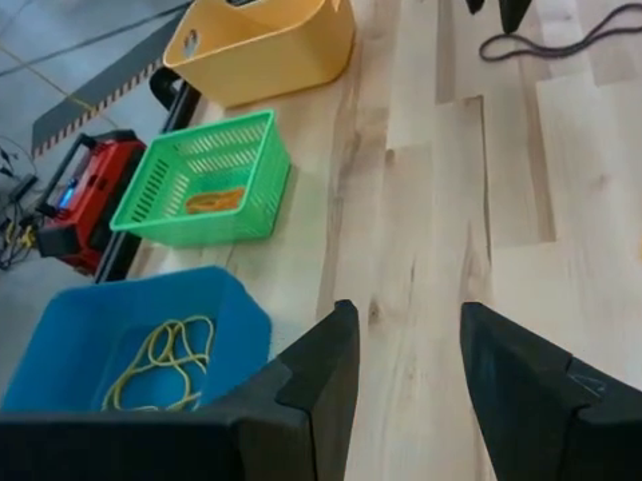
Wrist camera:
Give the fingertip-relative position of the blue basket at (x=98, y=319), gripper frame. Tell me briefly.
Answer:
Roughly 24.8 cm left, 13.3 cm down and 23.1 cm forward.
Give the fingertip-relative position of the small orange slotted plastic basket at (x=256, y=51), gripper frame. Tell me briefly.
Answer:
Roughly 12.6 cm left, 9.0 cm up and 36.8 cm forward.
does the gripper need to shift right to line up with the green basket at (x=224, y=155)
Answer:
no
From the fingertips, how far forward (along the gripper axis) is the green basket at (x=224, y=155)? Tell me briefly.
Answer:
34.5 cm more.
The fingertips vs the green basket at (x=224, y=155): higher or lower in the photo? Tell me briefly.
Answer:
The fingertips are lower in the photo.
